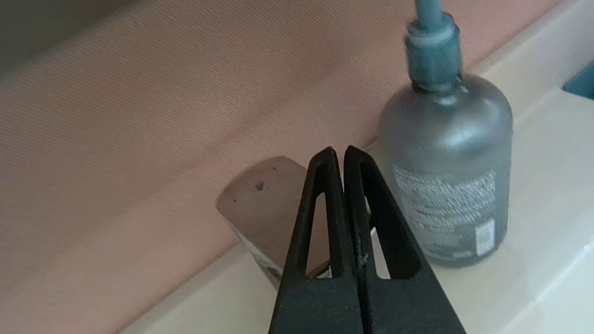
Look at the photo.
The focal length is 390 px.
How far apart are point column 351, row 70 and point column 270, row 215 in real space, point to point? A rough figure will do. Approx. 13 centimeters.
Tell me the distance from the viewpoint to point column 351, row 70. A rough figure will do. Approx. 26 centimeters.
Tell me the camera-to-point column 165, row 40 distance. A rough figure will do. Approx. 20 centimeters.
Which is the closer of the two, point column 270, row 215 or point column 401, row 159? Point column 270, row 215.
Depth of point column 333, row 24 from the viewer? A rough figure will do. Approx. 24 centimeters.
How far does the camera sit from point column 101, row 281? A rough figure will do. Approx. 24 centimeters.
